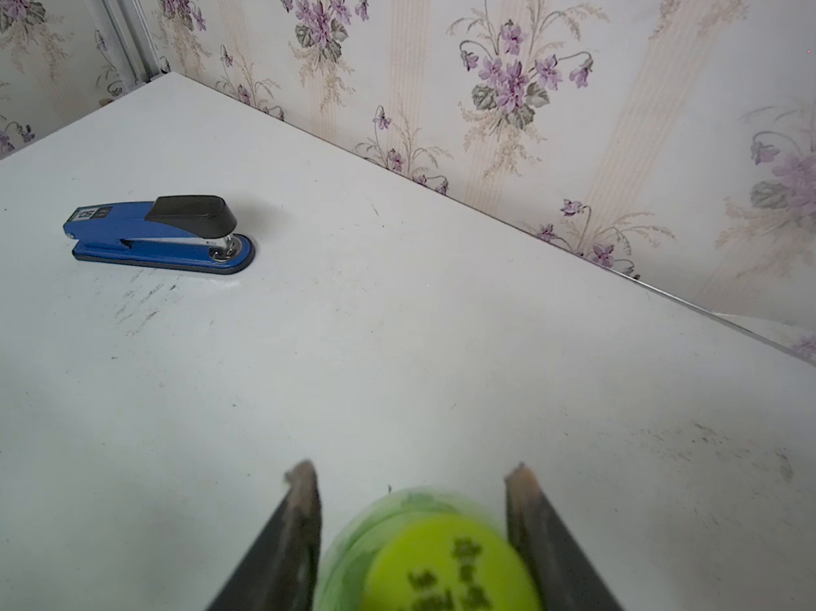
what's the side-to-side gap from the fingers to the blue stapler at (x=159, y=233)
In centimetres, please. Count right as positive. Answer: -21.0
Looking down the gripper's axis, how far ahead of the tips is the blue stapler at (x=159, y=233)? In centimetres, please. Answer: 26.2
